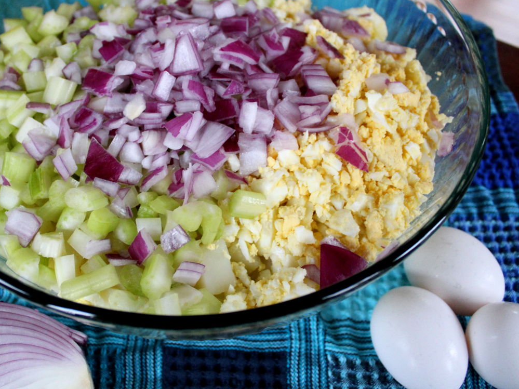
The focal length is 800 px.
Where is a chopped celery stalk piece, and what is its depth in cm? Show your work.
Location: (89, 283)
Edge pixels: (60, 293), (116, 273)
Span in the image = √((116 − 60)² + (293 − 273)²) = 59 px
Real span ≈ 2.8 cm
Depth = focal length × real span ÷ span in the image = 800 × 2.8 ÷ 59 = 38.0 cm
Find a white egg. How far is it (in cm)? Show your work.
Location: (456, 270)
Edge pixels: (416, 250), (503, 295)
Span in the image = √((503 − 416)² + (295 − 250)²) = 98 px
Real span ≈ 5.4 cm
Depth = focal length × real span ÷ span in the image = 800 × 5.4 ÷ 98 = 44.1 cm
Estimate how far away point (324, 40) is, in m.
0.46
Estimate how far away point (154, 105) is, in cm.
42.9
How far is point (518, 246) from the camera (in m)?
0.47
